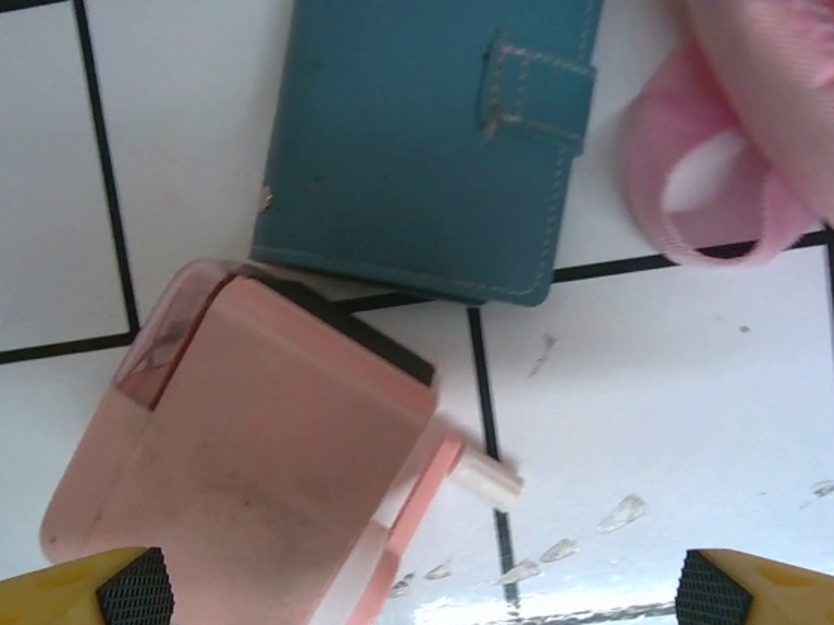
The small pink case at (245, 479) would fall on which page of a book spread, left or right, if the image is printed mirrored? right
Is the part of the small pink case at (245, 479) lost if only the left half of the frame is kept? no
